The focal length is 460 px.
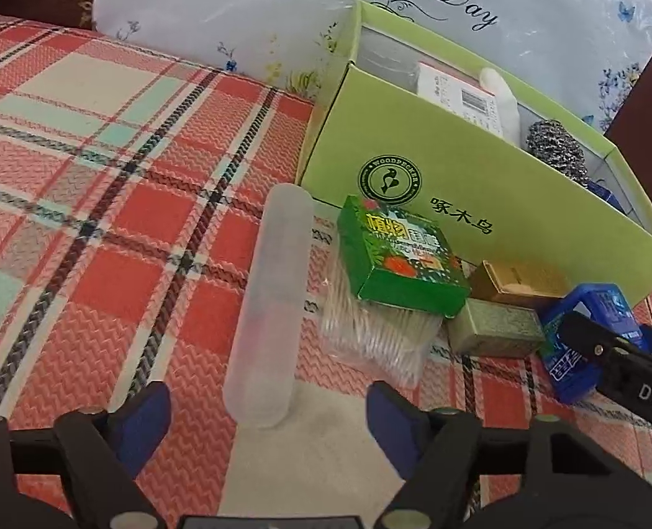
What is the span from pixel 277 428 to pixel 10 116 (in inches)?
9.30

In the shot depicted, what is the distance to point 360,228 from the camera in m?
0.227

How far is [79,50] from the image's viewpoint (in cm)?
29.9

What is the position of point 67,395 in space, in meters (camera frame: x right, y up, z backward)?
(-0.094, -0.048, -0.145)

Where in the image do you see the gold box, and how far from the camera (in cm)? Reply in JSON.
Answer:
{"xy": [518, 281], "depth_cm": 24.9}

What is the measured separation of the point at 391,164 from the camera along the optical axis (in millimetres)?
248

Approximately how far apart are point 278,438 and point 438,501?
0.114m

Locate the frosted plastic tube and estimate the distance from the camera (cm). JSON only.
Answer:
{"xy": [271, 311], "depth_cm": 20.2}

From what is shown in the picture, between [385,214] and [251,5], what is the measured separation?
218 mm

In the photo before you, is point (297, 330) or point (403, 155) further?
point (403, 155)

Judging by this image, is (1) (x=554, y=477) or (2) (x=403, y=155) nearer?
(1) (x=554, y=477)

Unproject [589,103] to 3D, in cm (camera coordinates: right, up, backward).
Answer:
(24.6, 14.7, -35.6)

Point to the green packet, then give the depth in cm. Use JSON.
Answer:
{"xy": [398, 253], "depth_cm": 22.5}

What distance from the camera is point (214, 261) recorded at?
0.213 meters

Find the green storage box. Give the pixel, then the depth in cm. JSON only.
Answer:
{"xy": [492, 211], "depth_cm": 26.1}

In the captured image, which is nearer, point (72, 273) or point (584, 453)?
point (584, 453)

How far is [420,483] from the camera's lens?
0.236 ft

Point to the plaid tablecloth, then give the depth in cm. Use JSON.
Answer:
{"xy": [40, 204], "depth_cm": 19.1}

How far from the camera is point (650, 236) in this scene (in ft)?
0.828

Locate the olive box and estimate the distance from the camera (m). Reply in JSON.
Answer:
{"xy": [495, 332], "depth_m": 0.228}

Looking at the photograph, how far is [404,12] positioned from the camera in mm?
326

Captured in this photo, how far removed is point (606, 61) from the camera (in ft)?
1.073

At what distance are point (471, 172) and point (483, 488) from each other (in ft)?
0.531
